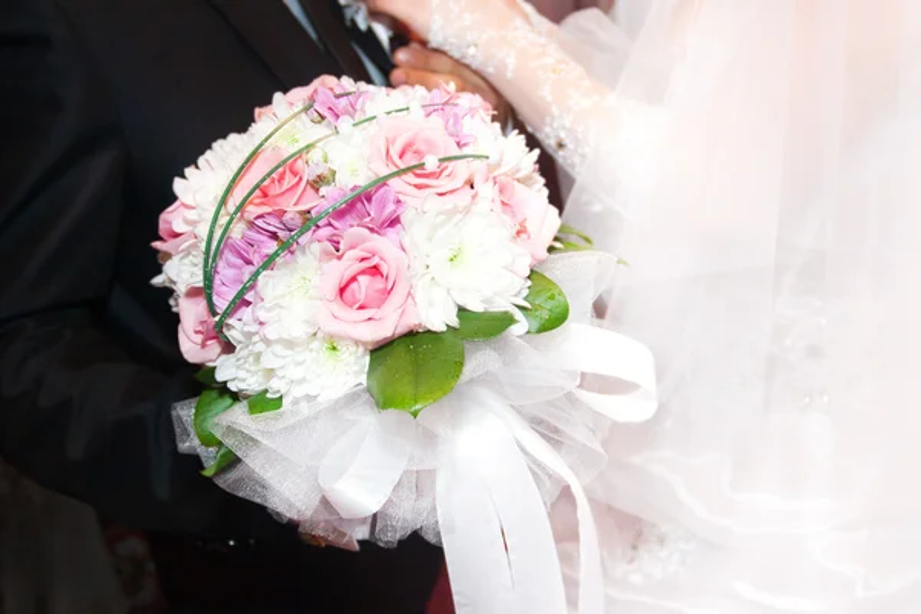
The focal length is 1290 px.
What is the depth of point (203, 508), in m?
0.965
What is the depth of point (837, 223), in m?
0.933
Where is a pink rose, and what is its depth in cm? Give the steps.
Position in the image: (366, 290)
Endpoints: (355, 229), (376, 346)
Size in the image = sqrt((376 - 355)^2 + (346 - 229)^2) = 119 px
Real size: about 6.9 cm
Distance from the camera = focal length * real size / size in the image = 1290 * 6.9 / 119 = 74.8 cm
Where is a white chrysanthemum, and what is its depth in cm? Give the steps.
Position in the image: (292, 366)
Endpoints: (217, 361), (367, 369)
Size in the image = sqrt((367 - 217)^2 + (369 - 361)^2) = 150 px
Real size: about 9.0 cm
Distance from the camera = focal length * real size / size in the image = 1290 * 9.0 / 150 = 77.4 cm
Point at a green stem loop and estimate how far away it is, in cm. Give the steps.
Position in the image: (313, 224)
Endpoints: (215, 323), (479, 154)
Size in the image = sqrt((479 - 215)^2 + (323 - 154)^2) = 313 px
Real size: about 18.5 cm
Distance from the camera = focal length * real size / size in the image = 1290 * 18.5 / 313 = 76.2 cm
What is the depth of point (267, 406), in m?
0.782
